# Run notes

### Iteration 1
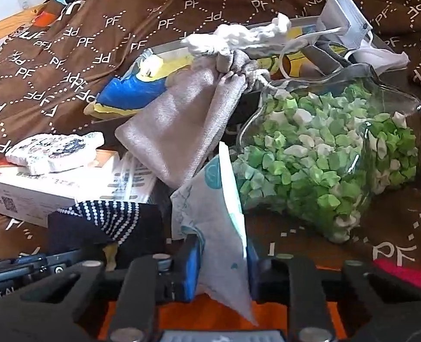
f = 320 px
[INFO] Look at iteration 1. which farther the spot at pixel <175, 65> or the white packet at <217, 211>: the spot at pixel <175, 65>

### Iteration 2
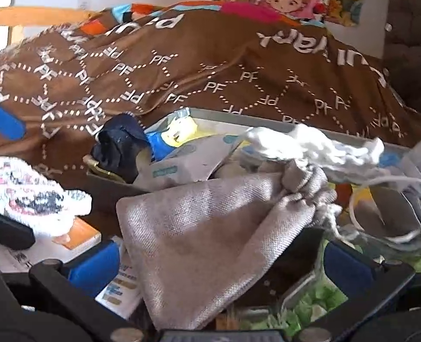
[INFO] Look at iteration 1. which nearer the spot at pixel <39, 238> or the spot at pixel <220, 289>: the spot at pixel <220, 289>
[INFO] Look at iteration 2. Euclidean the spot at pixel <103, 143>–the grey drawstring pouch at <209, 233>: 13.8 centimeters
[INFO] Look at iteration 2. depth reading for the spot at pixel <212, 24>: 67.1 centimeters
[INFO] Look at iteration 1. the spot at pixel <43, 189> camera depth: 24.4 centimeters
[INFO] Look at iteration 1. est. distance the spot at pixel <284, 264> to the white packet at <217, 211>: 4.4 centimeters
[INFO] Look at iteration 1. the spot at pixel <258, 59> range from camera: 29.2 centimeters
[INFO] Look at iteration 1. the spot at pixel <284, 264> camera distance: 9.2 centimeters
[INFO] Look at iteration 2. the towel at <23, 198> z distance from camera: 18.0 centimeters
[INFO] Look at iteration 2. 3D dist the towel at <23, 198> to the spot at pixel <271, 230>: 15.5 centimeters
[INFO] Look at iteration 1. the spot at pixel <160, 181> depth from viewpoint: 26.5 centimeters
